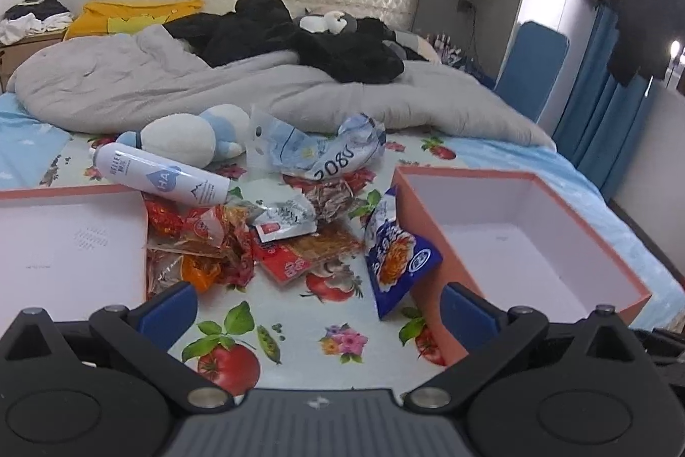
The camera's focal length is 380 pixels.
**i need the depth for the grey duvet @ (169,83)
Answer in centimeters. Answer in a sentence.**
The grey duvet lies at roughly 82.2 centimetres from the camera.

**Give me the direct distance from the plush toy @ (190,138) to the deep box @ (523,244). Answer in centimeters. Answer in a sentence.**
distance from the plush toy to the deep box is roughly 62.3 centimetres

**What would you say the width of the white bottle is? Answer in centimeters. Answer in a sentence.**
The width across the white bottle works out to 5.6 centimetres.

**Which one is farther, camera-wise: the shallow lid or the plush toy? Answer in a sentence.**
In terms of distance to the camera, between the shallow lid and the plush toy the larger belongs to the plush toy.

